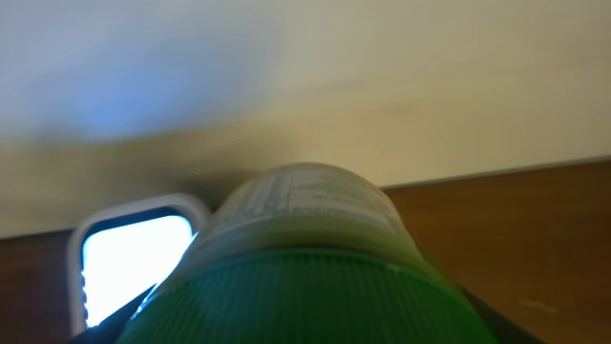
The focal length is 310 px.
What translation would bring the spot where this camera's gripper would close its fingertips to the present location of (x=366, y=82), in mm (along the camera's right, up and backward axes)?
(34, 83, -73)

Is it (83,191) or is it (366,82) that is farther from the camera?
(83,191)

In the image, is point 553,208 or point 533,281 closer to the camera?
point 533,281

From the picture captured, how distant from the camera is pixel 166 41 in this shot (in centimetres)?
13.7

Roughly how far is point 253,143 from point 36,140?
0.431ft

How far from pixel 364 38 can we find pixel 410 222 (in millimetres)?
155

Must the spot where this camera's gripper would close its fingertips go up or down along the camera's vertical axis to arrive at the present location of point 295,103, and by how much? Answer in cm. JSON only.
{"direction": "up", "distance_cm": 7.3}

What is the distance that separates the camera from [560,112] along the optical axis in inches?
7.94

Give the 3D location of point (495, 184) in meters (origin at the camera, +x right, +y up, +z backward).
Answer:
(0.156, -0.011, -0.250)

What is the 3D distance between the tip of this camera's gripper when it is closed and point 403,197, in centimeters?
18.4

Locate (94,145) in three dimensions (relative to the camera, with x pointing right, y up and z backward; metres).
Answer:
(-0.133, 0.016, -0.196)

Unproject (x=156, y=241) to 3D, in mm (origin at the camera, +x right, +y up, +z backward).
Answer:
(-87, -42, -183)

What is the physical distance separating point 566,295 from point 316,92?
215 mm

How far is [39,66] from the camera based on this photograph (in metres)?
0.143

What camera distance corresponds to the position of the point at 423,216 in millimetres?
247

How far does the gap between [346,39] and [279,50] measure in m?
0.032

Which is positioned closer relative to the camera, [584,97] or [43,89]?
[43,89]

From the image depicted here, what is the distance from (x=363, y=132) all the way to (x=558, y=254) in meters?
0.166

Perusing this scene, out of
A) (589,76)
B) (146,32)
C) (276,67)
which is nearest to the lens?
(146,32)

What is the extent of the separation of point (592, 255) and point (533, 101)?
0.397ft

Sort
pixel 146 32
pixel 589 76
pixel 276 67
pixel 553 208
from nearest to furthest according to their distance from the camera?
pixel 146 32
pixel 276 67
pixel 589 76
pixel 553 208

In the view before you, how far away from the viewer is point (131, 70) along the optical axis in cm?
14.9

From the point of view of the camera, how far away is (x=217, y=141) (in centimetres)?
20.2

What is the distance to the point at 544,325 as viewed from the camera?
200mm

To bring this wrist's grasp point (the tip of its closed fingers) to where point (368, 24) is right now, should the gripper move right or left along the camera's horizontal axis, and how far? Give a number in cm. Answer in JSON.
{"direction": "right", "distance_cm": 3.0}

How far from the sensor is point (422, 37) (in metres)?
0.146

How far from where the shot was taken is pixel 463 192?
0.825 ft
